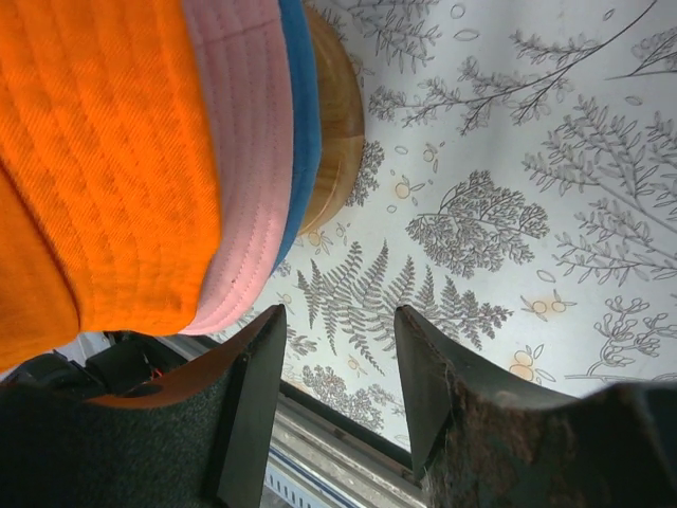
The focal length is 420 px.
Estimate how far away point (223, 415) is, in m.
0.075
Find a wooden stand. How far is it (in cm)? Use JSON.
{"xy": [342, 113], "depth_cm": 22.7}
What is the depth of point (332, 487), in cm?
38.6
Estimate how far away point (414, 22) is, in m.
0.201
